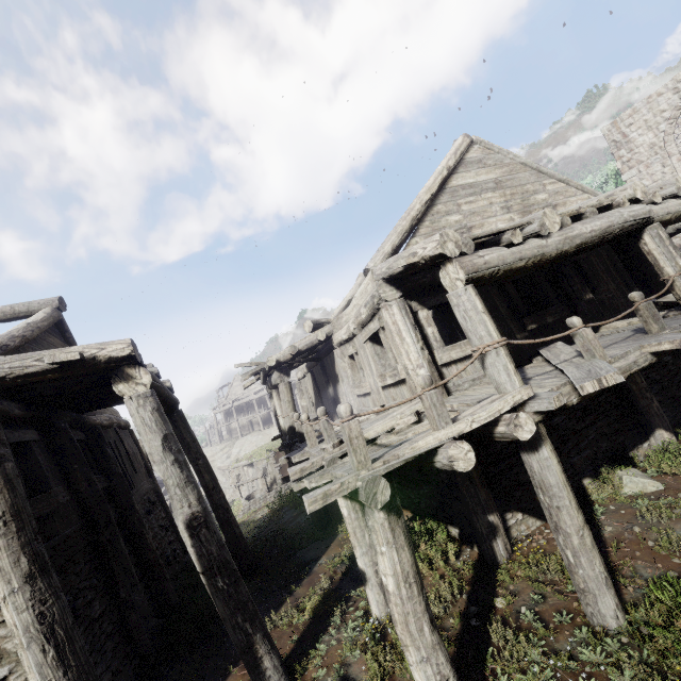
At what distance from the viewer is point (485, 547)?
6043mm

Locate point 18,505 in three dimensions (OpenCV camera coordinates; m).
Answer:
(-4.26, 2.19, 4.51)

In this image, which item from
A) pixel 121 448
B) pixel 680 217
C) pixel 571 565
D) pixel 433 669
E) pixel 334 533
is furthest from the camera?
pixel 121 448

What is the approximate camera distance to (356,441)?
399cm

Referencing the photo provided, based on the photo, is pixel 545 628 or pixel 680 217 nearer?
pixel 545 628

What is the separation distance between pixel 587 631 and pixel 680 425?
266 inches

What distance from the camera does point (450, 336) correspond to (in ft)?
32.2

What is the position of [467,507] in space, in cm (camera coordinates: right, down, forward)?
(232, 304, 622)

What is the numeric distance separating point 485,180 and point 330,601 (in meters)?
10.5

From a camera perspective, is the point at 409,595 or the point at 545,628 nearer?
the point at 409,595

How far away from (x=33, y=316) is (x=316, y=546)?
29.9ft

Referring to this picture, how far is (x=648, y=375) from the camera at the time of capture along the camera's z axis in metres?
8.49

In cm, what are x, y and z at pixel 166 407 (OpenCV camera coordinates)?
(-413, 158, 809)

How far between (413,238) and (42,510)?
866 centimetres

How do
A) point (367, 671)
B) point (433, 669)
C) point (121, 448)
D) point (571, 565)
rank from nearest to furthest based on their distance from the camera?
point (433, 669) → point (571, 565) → point (367, 671) → point (121, 448)

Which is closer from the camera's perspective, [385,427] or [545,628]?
[545,628]

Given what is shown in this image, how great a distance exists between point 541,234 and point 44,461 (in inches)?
371

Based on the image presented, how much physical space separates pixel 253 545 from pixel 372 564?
736cm

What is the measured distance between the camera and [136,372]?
5.51 meters

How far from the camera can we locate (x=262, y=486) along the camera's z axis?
28.1 m

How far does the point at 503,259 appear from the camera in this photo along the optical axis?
538 cm

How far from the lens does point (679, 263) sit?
6242mm

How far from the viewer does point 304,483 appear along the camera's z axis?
540cm
